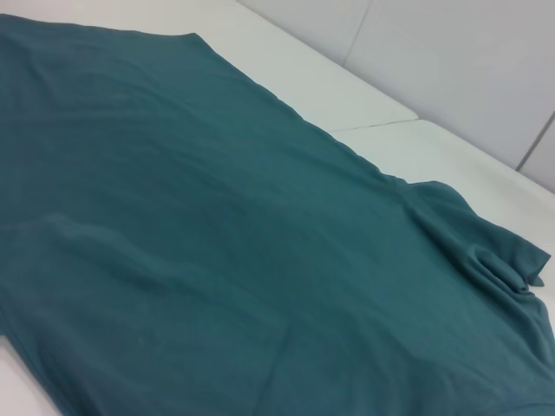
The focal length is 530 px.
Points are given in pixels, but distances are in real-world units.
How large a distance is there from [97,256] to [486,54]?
724 millimetres

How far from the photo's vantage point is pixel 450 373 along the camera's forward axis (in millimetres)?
395

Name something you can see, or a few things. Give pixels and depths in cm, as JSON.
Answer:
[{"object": "bunched sleeve", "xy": [494, 251], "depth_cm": 56.7}, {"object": "shirt", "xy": [218, 217], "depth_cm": 46.0}]

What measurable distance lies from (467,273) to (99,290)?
0.348 m

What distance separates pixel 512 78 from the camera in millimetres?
832

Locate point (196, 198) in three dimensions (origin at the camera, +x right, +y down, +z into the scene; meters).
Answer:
(-0.068, -0.012, 0.474)

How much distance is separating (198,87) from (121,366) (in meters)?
0.463

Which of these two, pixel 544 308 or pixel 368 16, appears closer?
pixel 544 308

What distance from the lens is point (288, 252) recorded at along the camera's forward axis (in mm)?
453

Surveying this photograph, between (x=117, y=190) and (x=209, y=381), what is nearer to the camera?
(x=209, y=381)

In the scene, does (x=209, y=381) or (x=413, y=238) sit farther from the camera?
(x=413, y=238)

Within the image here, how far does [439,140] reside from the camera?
0.851m

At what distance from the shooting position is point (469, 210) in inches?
24.30

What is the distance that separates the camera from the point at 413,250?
52.7cm

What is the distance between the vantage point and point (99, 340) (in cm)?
31.2

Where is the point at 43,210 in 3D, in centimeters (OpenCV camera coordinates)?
(-16.8, -0.1, 39.2)

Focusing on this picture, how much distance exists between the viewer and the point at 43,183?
419 mm

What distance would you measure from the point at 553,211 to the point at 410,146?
221 millimetres
